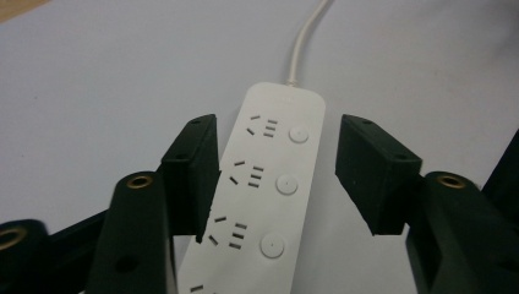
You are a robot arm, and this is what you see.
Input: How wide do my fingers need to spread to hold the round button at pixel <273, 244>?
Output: about 0.6 inches
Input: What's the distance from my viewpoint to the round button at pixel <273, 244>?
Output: about 6.7 inches
